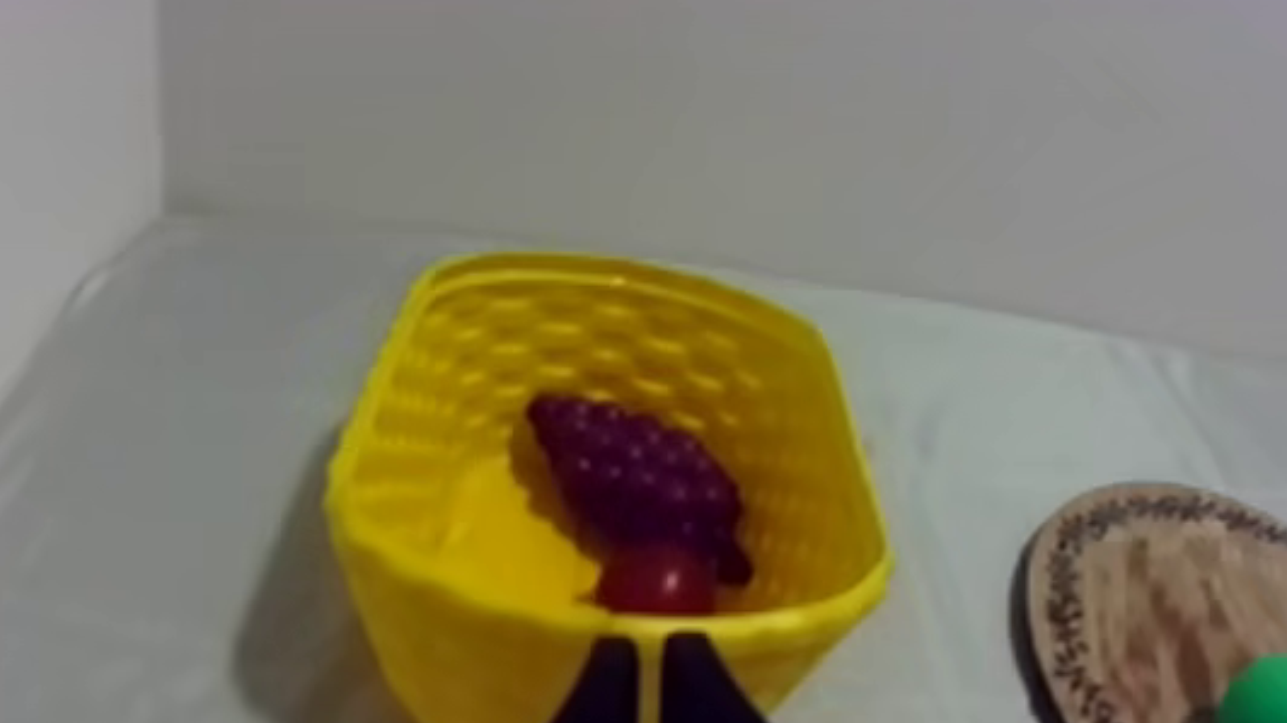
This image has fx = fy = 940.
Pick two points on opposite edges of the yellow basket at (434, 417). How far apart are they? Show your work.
True size ≈ 18.2 cm
Opposite edges: (326, 490), (886, 553)
Apparent size = √((886 - 326)² + (553 - 490)²) = 564 px
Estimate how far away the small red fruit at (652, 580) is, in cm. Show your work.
True size ≈ 4.8 cm
Opposite edges: (598, 580), (714, 580)
Apparent size = 714 - 598 = 116 px
Depth = focal length · true size / apparent size = 940 · 4.8 / 116 = 38.9 cm
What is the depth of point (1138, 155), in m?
0.674
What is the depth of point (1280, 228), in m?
0.698
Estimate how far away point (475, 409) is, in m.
0.465
